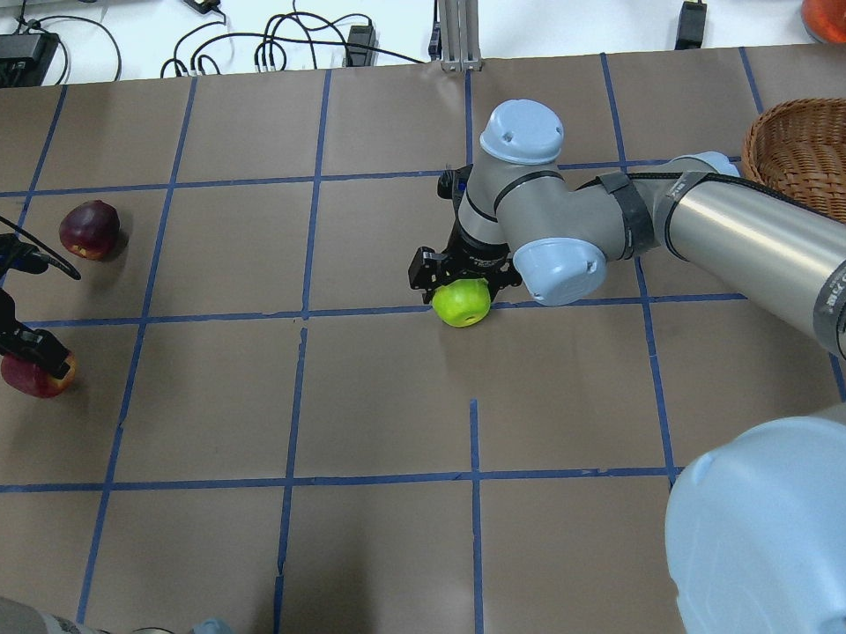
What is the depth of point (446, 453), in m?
0.798
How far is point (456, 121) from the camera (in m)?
1.029
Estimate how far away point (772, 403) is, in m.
0.804
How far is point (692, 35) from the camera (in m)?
1.149
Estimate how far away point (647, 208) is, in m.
0.559
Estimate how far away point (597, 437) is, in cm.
79.8
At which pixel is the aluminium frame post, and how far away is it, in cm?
(458, 19), 97.3 cm
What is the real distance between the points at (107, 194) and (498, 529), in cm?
80.9
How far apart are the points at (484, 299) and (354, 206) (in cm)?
28.9
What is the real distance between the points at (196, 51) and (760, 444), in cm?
129.0
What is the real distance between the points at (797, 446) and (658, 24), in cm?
118.6
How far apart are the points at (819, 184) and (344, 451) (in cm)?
78.7
